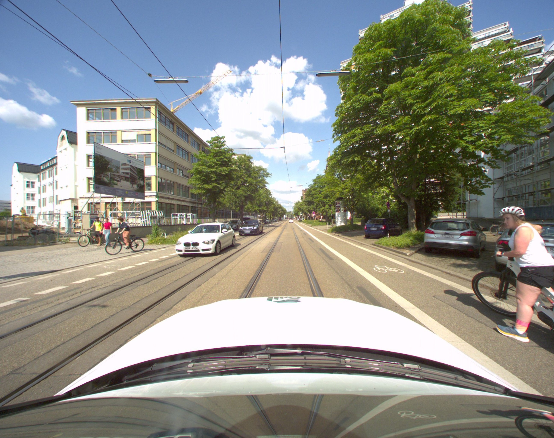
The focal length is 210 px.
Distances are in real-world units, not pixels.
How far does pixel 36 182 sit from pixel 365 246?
102m

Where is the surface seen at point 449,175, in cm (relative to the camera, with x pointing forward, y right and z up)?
(1615, 1315, 324)

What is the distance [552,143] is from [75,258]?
30.3 metres

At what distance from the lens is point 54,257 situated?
941 cm

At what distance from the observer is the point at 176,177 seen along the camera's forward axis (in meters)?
40.4

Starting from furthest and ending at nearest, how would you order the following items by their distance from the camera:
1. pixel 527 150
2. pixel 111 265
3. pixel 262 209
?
1. pixel 262 209
2. pixel 527 150
3. pixel 111 265

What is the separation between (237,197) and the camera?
34.3m

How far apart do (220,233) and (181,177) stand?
3807cm

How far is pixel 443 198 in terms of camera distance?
19.0 m

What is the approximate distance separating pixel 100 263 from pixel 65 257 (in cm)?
318

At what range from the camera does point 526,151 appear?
18.0 metres

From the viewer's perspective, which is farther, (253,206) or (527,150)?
(253,206)

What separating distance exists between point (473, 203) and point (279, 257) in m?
29.0

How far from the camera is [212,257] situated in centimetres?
857

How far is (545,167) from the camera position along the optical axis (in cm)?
1578

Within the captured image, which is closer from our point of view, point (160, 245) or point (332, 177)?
point (160, 245)

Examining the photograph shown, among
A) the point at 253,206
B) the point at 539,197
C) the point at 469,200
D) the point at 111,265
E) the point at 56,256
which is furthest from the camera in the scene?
the point at 253,206

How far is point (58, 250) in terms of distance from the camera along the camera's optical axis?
11.1 meters

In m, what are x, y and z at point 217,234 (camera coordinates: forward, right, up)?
(9.41, -2.89, -0.74)

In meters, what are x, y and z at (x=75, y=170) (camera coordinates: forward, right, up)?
(42.55, -42.21, 9.64)

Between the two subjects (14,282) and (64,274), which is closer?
(14,282)

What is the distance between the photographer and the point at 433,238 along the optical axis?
8.28 m

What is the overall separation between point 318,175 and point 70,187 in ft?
167
